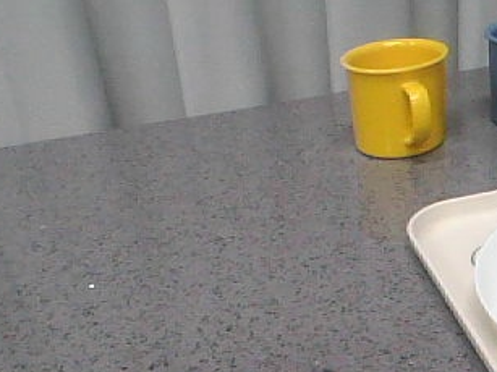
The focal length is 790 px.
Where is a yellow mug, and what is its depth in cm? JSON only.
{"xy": [399, 75], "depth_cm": 54.6}
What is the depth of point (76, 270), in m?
0.492
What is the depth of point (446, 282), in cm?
42.3
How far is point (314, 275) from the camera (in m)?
0.451
